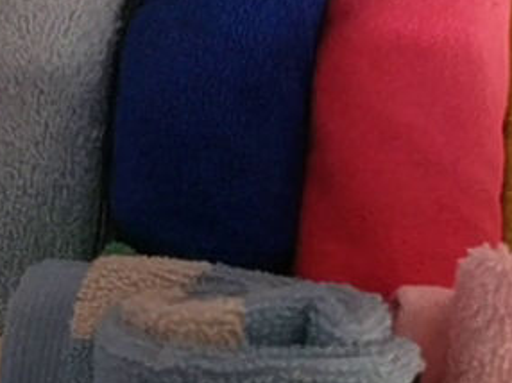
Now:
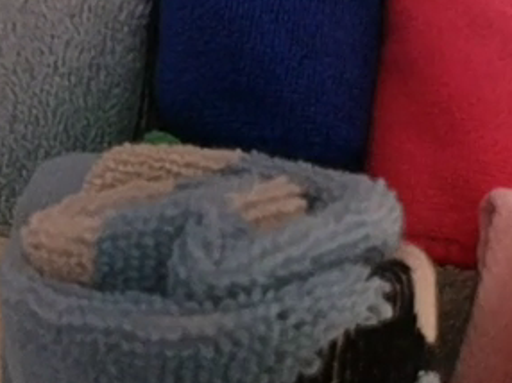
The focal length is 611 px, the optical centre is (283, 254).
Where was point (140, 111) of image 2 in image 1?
[99, 222]
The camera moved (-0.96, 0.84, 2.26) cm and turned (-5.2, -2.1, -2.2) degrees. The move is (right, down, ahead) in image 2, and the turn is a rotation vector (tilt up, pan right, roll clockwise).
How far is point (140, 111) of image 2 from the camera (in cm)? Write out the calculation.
Match in image 1: (99, 222)
Lens distortion: too large to triangulate
Depth ≈ 13.1 cm
